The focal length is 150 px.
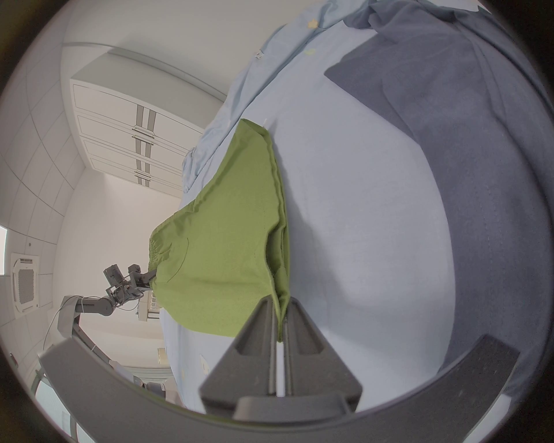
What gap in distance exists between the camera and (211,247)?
202 mm

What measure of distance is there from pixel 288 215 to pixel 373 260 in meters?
0.072

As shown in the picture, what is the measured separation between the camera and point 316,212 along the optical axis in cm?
10.6

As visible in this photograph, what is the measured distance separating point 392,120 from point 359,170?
1.71 inches

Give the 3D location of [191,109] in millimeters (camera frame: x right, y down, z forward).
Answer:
(-703, -923, 948)

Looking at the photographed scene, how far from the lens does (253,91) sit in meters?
0.343

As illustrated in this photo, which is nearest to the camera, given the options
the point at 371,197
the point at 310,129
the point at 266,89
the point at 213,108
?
the point at 371,197

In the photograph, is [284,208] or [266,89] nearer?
[284,208]

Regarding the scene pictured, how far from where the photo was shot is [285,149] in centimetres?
15.6

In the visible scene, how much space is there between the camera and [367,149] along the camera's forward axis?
0.087 metres

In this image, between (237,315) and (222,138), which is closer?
(237,315)

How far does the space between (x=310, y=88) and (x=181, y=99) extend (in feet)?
4.572

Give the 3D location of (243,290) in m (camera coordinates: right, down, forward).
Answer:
(-0.030, 0.063, 0.128)

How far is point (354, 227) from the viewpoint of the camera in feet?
0.270

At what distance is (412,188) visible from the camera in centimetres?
6.2

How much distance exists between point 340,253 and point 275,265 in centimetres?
4.7

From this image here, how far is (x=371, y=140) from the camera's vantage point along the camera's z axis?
0.085 metres

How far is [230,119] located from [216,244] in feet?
1.414

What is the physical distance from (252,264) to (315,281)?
64 millimetres

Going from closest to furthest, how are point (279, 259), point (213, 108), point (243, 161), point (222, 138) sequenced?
point (279, 259)
point (243, 161)
point (222, 138)
point (213, 108)

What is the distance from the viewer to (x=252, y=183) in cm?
16.9

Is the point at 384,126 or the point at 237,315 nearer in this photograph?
the point at 384,126

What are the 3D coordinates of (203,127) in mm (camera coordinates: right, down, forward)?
(-586, -760, 1010)
